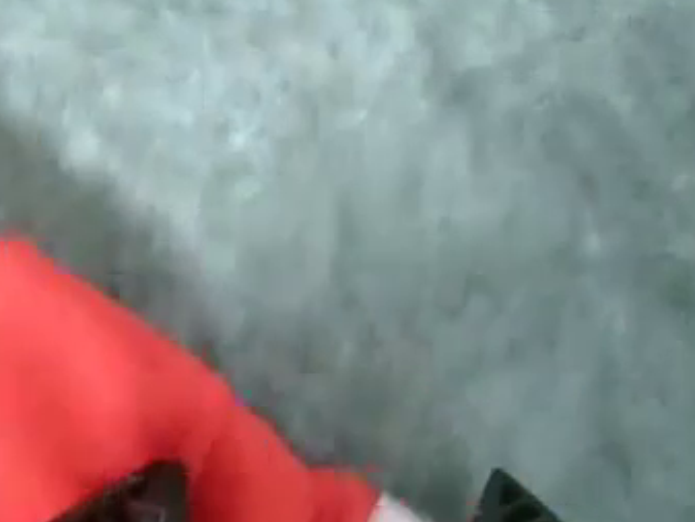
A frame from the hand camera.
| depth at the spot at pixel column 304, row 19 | 12 centimeters |
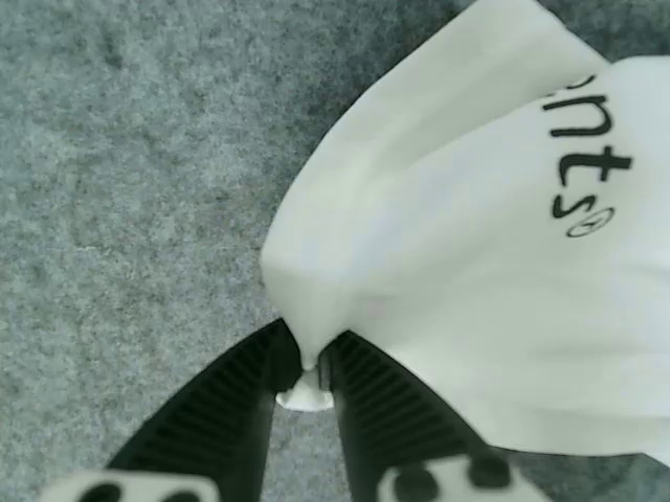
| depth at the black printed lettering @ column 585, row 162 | 12 centimeters |
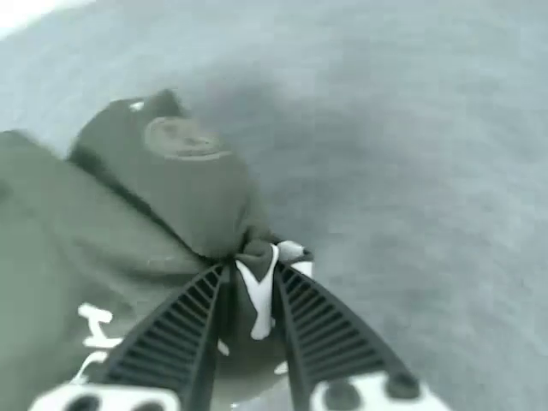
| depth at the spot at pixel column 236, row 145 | 31 centimeters |
